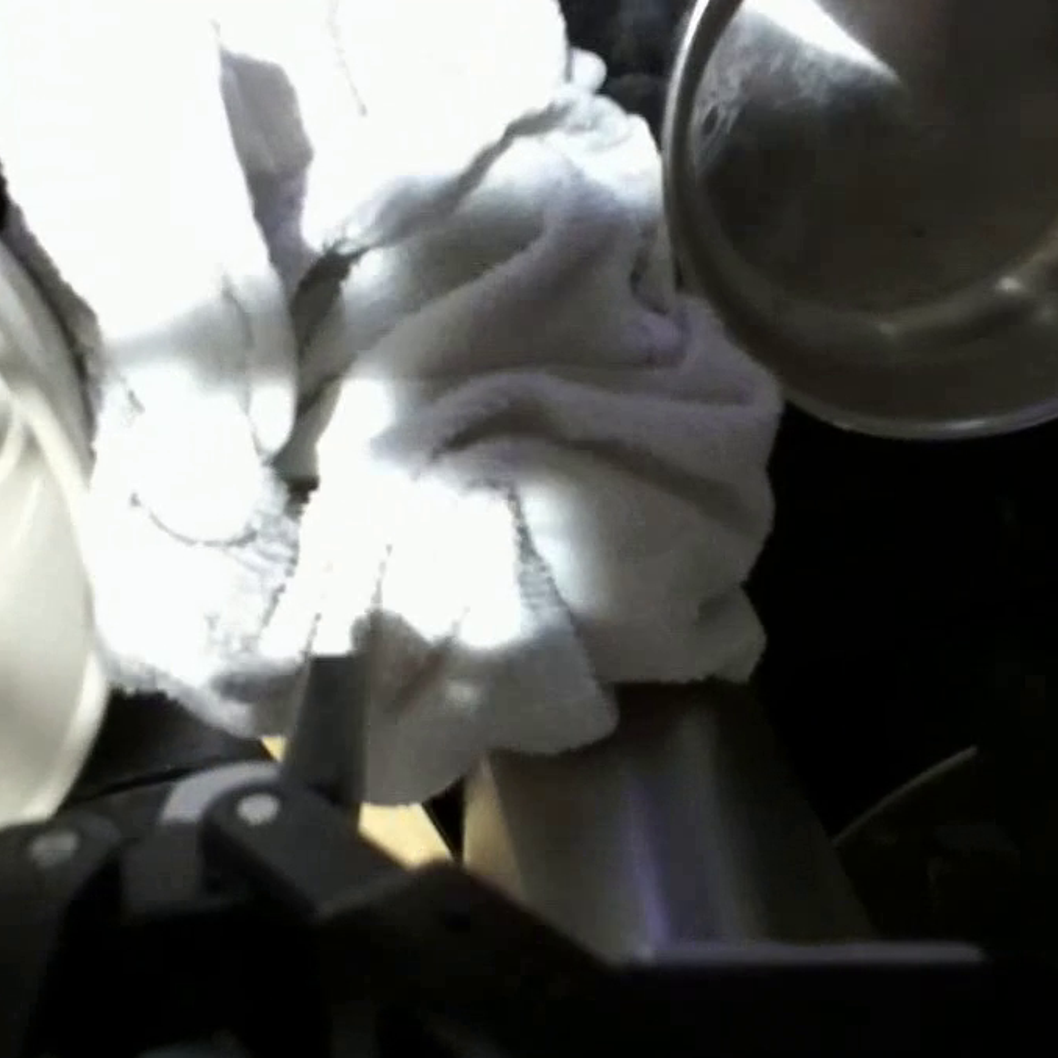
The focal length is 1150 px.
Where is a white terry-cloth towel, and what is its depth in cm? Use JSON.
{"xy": [427, 478], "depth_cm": 17.9}
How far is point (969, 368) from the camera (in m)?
0.232
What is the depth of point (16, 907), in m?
0.098
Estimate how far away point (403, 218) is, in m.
0.184
